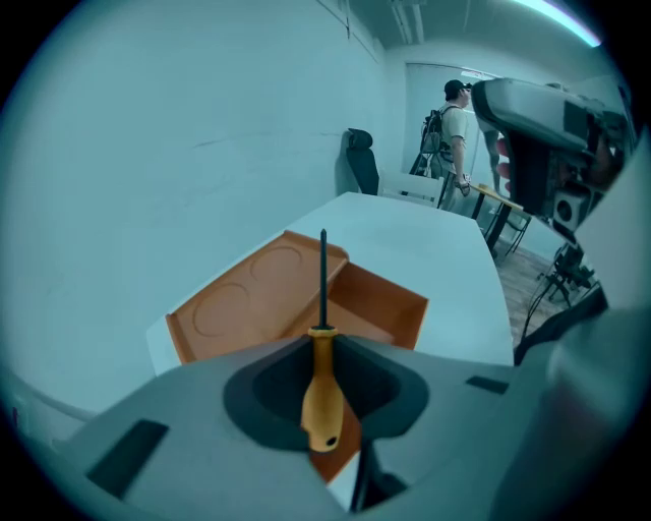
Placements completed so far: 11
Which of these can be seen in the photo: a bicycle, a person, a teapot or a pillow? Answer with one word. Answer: Person
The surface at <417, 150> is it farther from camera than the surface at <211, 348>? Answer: Yes.
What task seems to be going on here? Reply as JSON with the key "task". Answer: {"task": "moving a hand tool with a gripper near an open box on a table"}
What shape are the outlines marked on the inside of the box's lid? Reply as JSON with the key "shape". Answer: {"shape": "circle"}
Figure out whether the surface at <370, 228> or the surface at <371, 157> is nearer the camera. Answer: The surface at <370, 228>.
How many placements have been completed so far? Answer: So far, 11 placements have been completed.
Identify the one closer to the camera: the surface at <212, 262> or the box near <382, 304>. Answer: The box near <382, 304>.
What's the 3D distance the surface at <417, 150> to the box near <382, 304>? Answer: Approx. 271.1 centimetres.
